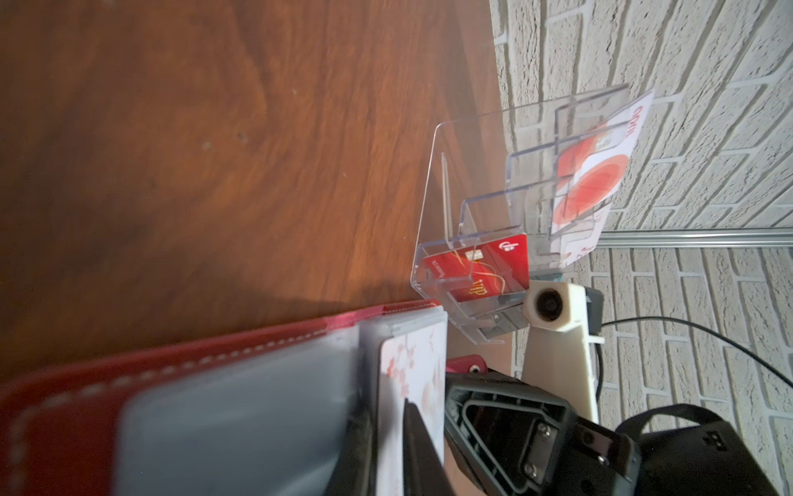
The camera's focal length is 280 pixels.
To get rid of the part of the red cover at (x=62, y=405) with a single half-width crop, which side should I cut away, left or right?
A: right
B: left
B: left
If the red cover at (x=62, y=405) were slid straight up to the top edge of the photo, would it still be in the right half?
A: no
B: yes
A: no
